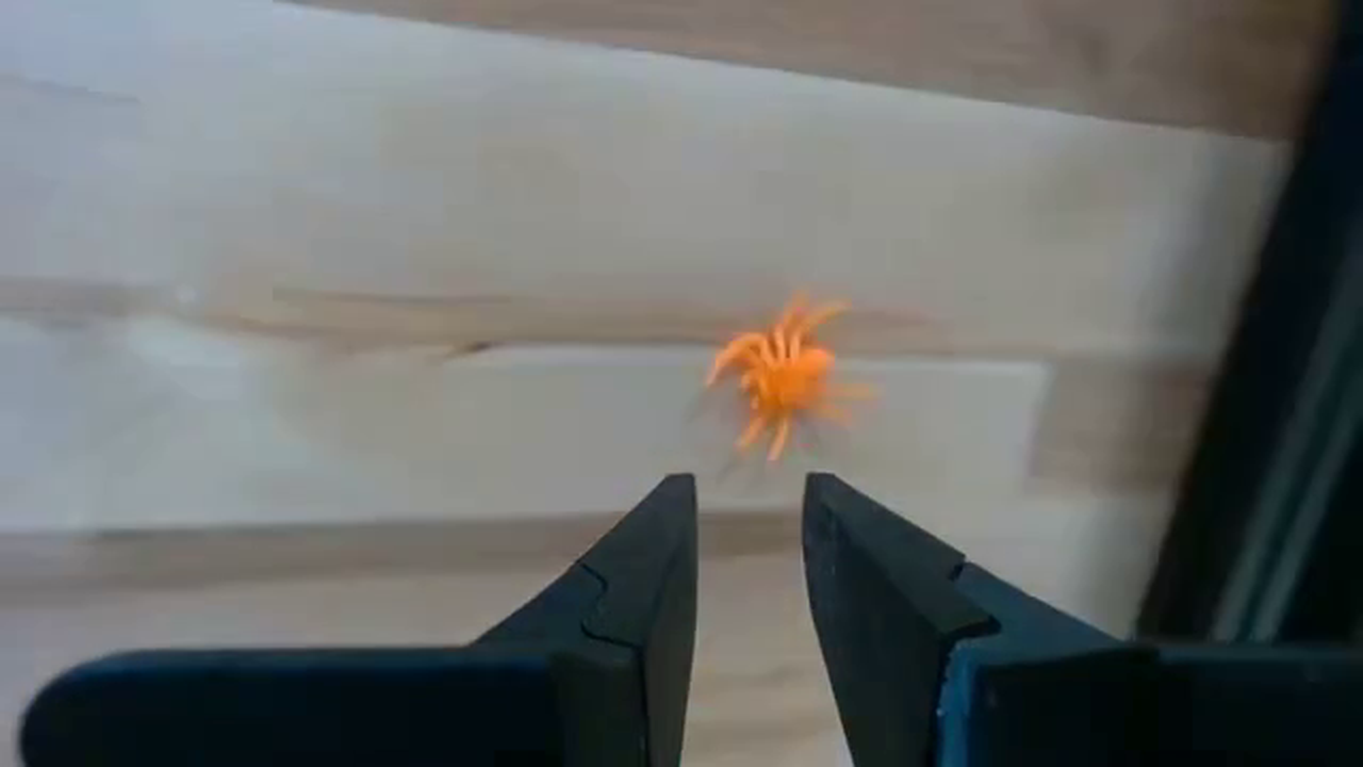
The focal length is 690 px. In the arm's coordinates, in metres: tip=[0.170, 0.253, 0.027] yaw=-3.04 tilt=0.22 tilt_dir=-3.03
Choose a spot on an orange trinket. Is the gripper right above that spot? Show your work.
Orange trinket: pixel (782, 378)
Going straight down, the gripper lands at: (701, 407)
Offset right in the image ≈ 0.018 m
Offset up in the image ≈ 0.005 m
Image right, in the arm's axes = (cos(yaw), sin(yaw)) = (cos(-3.04), sin(-3.04)) = (-0.995, -0.101)
Image up, in the arm's axes = (-sin(yaw), cos(yaw)) = (0.101, -0.995)
Move = offset right · image right + offset up · image up = 0.018 · (-0.995, -0.101) + 0.005 · (0.101, -0.995) = (-0.017, -0.007) m
New position = tip + move = (0.170, 0.253) + (-0.017, -0.007) = (0.153, 0.246) m
Distance to move = √((-0.017)² + (-0.007)²) = 0.018 m
Lined up (within 0.02 m)? 0.018 < 0.02, so yes
